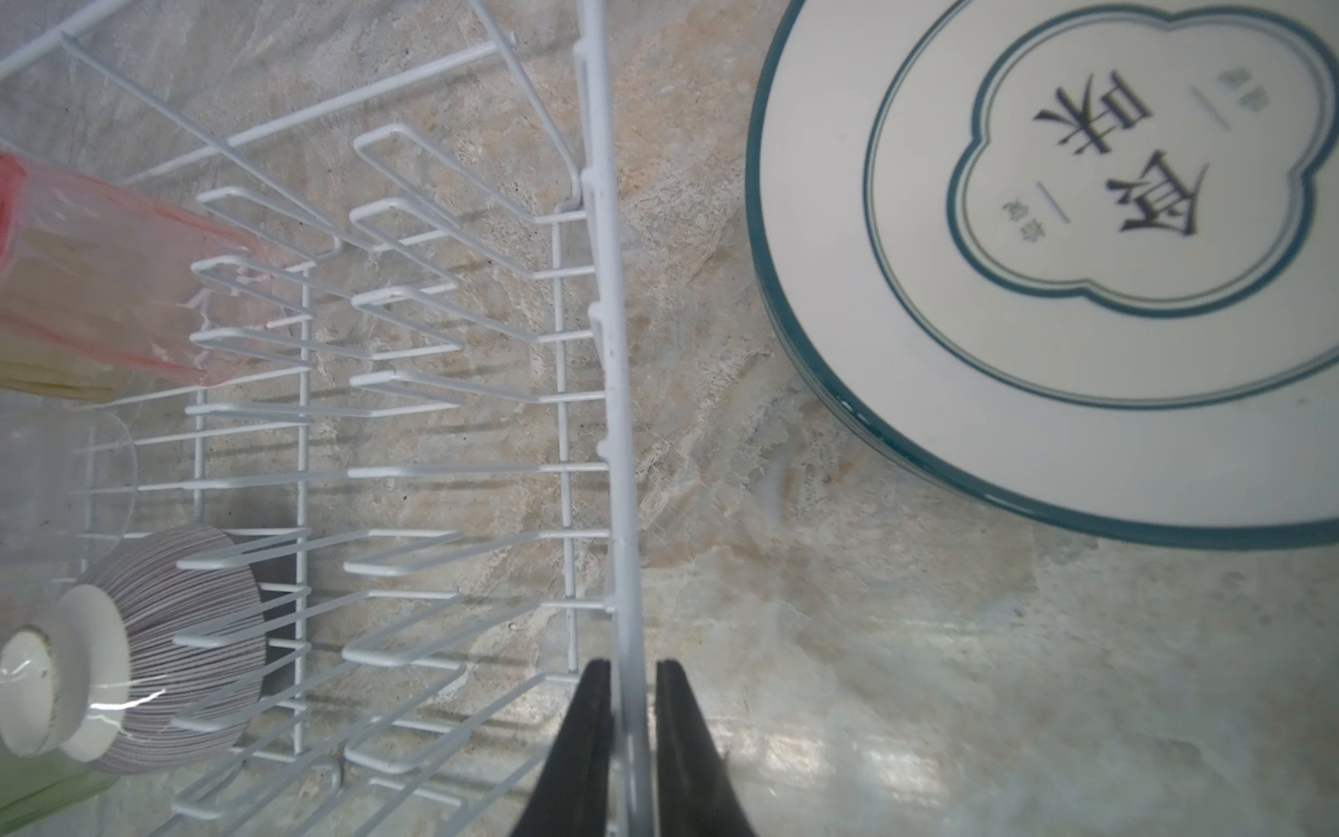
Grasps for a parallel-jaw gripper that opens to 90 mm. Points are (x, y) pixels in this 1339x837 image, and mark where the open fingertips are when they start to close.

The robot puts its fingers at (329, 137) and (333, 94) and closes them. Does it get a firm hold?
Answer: Yes

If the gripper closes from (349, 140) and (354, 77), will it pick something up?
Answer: Yes

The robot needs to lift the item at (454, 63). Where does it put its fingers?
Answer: [[363, 126], [363, 76]]

